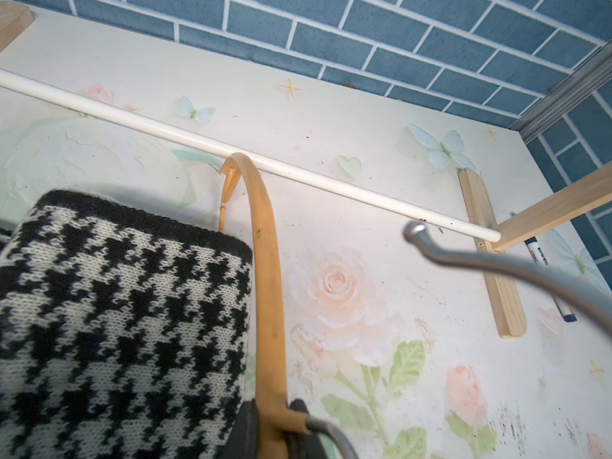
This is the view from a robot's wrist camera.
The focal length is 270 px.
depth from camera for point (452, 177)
around 16.6 inches

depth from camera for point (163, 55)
around 12.8 inches

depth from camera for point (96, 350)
around 5.0 inches

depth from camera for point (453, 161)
around 17.4 inches

